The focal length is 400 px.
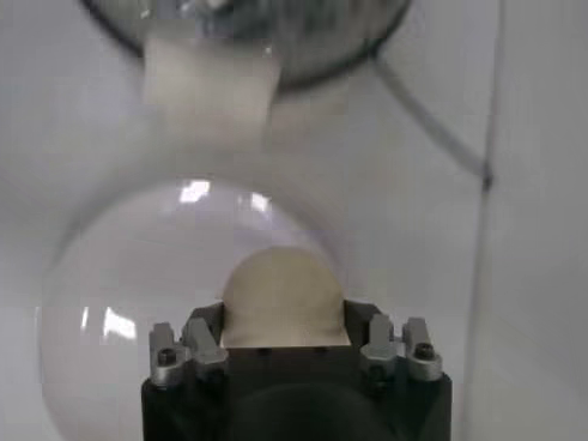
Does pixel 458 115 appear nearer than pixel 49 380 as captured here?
No

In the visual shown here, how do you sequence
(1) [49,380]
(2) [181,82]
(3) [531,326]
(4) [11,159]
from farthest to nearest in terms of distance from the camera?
(3) [531,326]
(4) [11,159]
(1) [49,380]
(2) [181,82]

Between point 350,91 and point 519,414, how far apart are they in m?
0.431

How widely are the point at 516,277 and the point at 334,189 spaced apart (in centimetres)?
24.9

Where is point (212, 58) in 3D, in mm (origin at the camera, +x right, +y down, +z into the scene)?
(-51, -101, 245)

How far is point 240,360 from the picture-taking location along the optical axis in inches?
6.41

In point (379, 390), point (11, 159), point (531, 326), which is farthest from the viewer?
point (531, 326)

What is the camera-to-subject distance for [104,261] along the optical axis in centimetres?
39.7

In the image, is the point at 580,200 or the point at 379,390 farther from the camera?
the point at 580,200

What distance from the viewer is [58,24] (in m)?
0.426

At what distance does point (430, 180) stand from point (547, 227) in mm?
164

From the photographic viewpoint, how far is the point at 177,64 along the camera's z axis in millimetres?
244

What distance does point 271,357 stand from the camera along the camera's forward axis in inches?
6.46

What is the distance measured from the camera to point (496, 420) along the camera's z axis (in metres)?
0.466

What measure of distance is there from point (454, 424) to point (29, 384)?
467 mm

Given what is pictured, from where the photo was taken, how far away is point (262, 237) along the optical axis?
432 millimetres

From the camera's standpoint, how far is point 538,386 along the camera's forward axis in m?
0.480

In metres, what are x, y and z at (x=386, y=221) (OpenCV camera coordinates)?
(0.107, 0.001, 0.469)

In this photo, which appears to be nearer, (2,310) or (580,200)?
(2,310)

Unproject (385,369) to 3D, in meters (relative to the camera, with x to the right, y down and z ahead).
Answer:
(0.035, 0.058, 0.153)

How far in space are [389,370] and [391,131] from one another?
1.232ft

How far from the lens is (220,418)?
127 millimetres

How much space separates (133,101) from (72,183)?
113mm
